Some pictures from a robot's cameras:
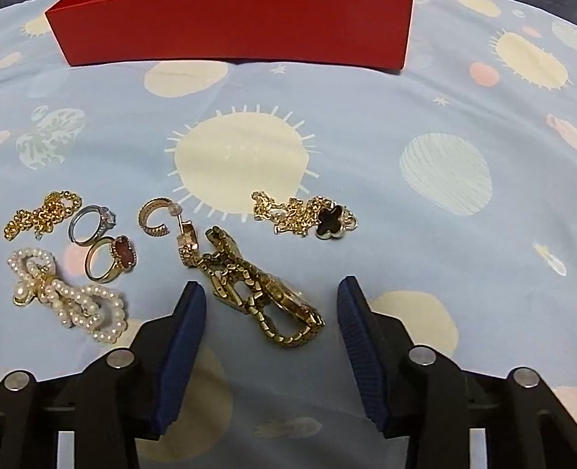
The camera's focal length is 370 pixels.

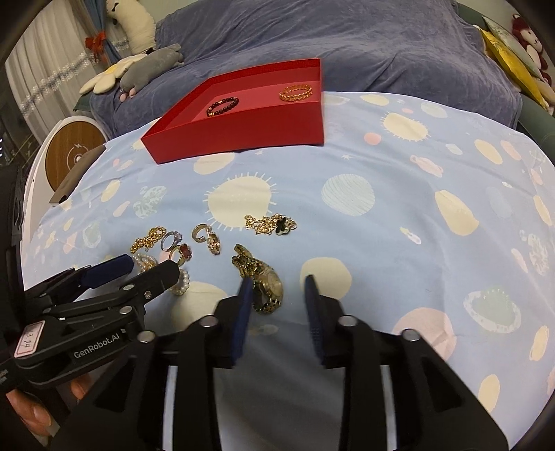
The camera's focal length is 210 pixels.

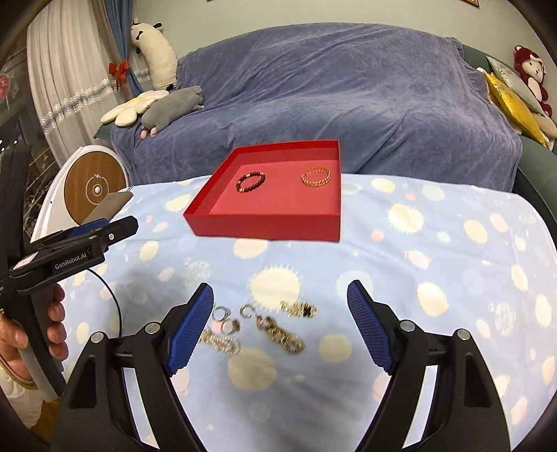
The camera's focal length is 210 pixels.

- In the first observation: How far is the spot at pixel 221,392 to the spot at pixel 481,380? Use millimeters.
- It's about 79 mm.
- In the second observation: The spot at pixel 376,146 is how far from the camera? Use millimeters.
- 200 mm.
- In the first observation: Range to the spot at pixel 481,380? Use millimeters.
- Estimated at 77 mm.
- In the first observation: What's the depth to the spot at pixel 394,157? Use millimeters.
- Approximately 159 mm.
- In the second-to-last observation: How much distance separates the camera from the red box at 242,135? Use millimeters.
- About 217 mm.
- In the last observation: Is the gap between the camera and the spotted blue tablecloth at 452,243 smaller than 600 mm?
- Yes
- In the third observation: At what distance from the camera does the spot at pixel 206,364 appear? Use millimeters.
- I'd estimate 194 mm.
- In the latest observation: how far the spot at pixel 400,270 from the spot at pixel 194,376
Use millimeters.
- I'd say 276 mm.
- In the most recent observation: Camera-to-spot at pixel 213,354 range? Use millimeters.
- It's about 202 mm away.
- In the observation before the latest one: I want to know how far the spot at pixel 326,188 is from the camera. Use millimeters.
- About 180 mm.
